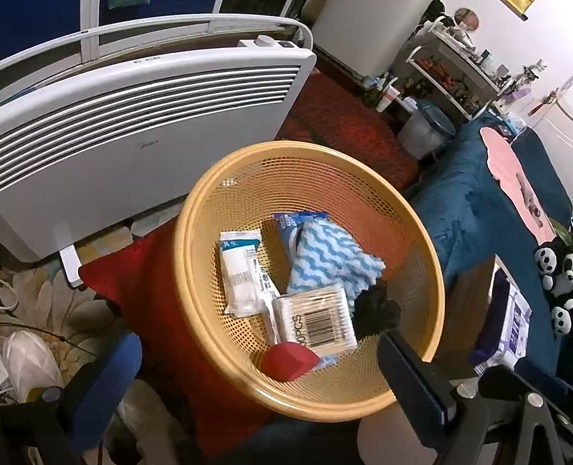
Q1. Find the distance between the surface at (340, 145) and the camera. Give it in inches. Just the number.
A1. 47.8

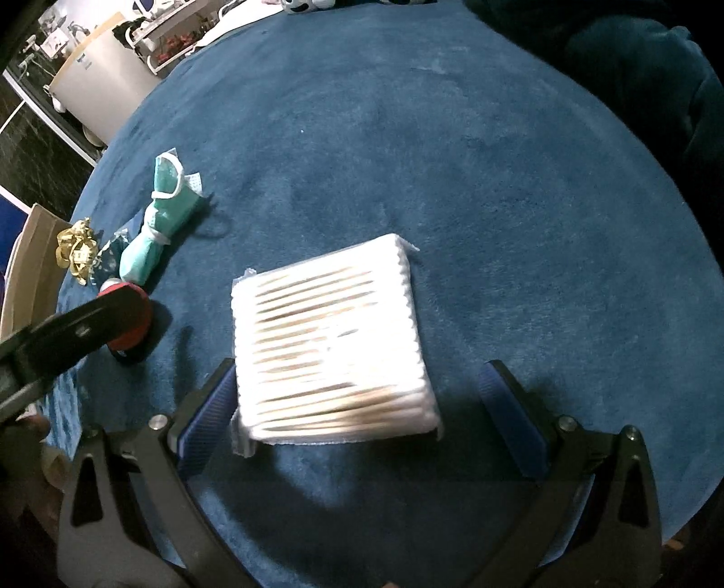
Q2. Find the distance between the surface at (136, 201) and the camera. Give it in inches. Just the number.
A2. 7.2

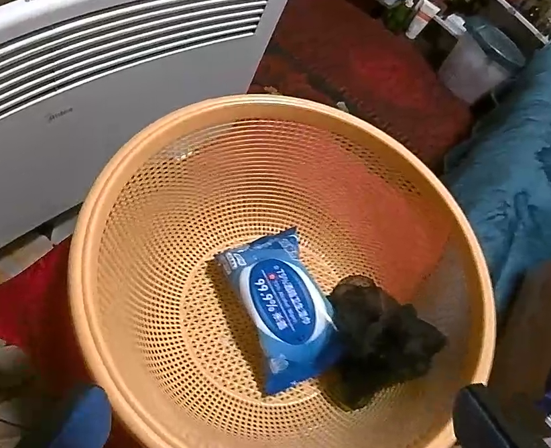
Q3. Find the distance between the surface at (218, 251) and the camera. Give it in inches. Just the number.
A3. 13.1

